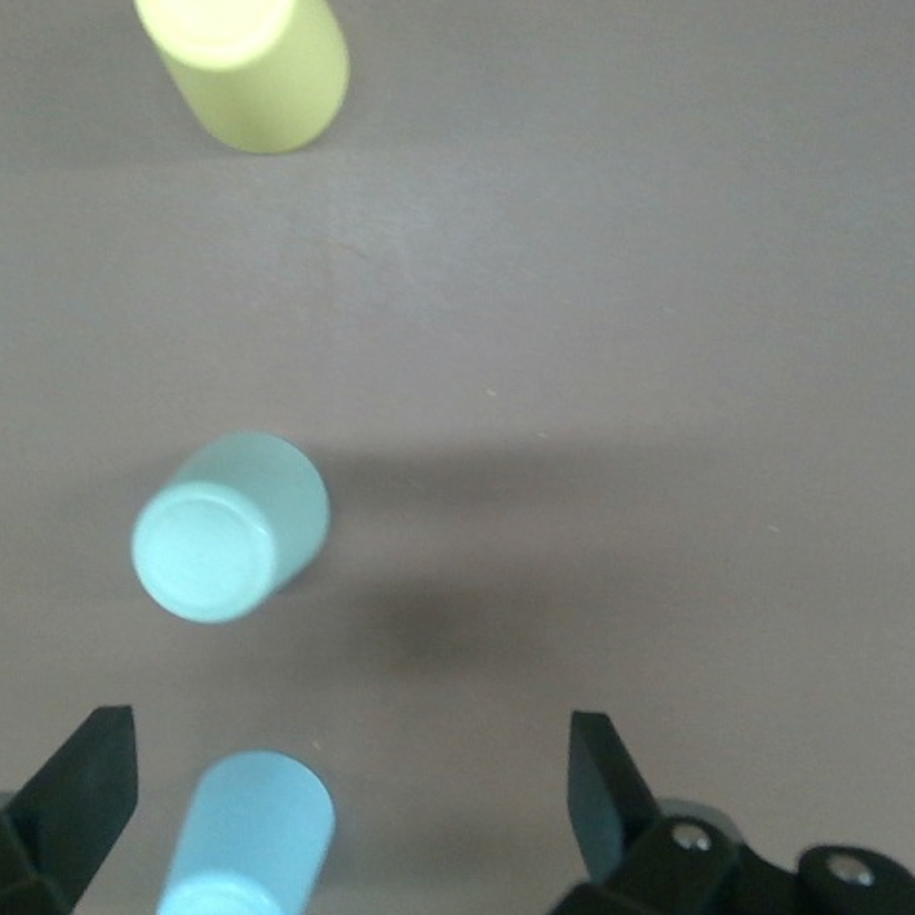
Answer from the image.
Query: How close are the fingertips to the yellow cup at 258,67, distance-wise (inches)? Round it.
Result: around 9 in
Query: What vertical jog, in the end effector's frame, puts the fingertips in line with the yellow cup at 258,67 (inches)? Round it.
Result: up: 7 in
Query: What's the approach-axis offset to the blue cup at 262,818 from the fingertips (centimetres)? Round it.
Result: around 17 cm
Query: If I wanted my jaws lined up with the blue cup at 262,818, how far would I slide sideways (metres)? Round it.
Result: left: 0.06 m
